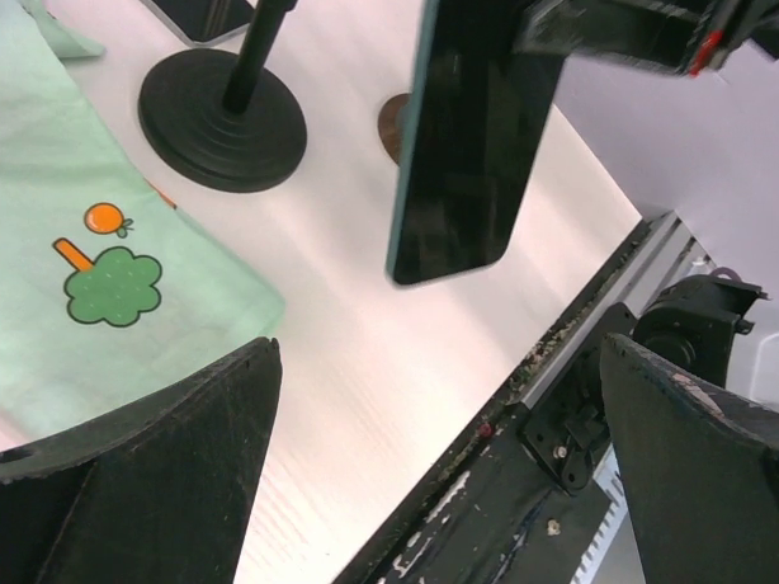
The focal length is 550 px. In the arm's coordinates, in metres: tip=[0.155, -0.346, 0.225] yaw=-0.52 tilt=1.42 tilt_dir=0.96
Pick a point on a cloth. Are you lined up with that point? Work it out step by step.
Cloth: at (76, 298)
Spot straight below the gripper: (246, 474)
Offset right in the image ~ -0.105 m
Offset up in the image ~ 0.078 m
Image right, in the arm's axes = (cos(yaw), sin(yaw)) = (cos(-0.52), sin(-0.52)) = (0.868, -0.497)
Image up, in the arm's axes = (-sin(yaw), cos(yaw)) = (0.497, 0.868)
Move = offset right * image right + offset up * image up = -0.105 * (0.868, -0.497) + 0.078 * (0.497, 0.868) = (-0.052, 0.120) m
Target = tip + move = (0.155, -0.346) + (-0.052, 0.120) = (0.103, -0.226) m
Distance to move = sqrt((-0.052)**2 + 0.120**2) = 0.131 m
Lined up (within 0.02 m)? 0.131 >= 0.02, so no
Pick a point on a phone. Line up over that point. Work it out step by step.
Phone: at (476, 111)
Spot straight below the gripper: (246, 474)
Offset right in the image ~ 0.025 m
Offset up in the image ~ 0.116 m
Image right, in the arm's axes = (cos(yaw), sin(yaw)) = (cos(-0.52), sin(-0.52)) = (0.868, -0.497)
Image up, in the arm's axes = (-sin(yaw), cos(yaw)) = (0.497, 0.868)
Move = offset right * image right + offset up * image up = 0.025 * (0.868, -0.497) + 0.116 * (0.497, 0.868) = (0.079, 0.088) m
Target = tip + move = (0.155, -0.346) + (0.079, 0.088) = (0.234, -0.258) m
Distance to move = sqrt(0.079**2 + 0.088**2) = 0.118 m
Lined up already (within 0.02 m)? 0.118 >= 0.02, so no
